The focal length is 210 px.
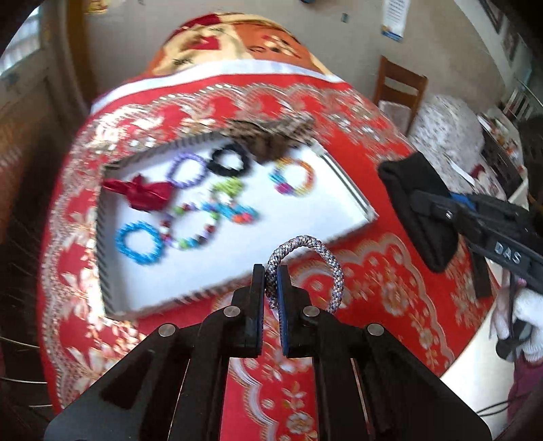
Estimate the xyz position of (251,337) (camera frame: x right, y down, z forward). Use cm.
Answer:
(-0.6, 4.3, 7.0)

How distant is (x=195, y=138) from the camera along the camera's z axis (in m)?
0.288

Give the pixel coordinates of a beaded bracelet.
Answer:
(193, 227)

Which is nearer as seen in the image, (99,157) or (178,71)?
(99,157)

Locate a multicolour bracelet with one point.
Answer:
(294,178)

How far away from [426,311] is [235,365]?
0.262m

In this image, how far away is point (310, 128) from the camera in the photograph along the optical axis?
297 mm

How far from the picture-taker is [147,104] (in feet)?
1.131

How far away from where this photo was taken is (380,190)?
32.2cm

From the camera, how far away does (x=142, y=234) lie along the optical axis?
0.225m

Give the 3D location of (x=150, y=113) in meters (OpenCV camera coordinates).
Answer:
(-0.246, -0.226, 0.342)

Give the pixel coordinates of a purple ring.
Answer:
(188, 170)

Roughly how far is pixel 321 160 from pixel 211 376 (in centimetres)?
31.4

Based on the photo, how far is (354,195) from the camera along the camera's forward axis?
0.271m

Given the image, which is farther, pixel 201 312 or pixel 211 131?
pixel 211 131

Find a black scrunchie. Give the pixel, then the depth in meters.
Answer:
[229, 159], 0.308 meters

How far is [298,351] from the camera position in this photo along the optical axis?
0.067 metres

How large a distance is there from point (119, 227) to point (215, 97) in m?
0.324

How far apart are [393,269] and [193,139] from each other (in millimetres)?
347

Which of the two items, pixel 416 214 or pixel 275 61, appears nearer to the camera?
pixel 416 214

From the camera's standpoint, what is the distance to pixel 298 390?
0.161 meters

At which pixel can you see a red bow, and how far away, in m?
[143, 192], 0.233 m

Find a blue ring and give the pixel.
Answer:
(139,243)
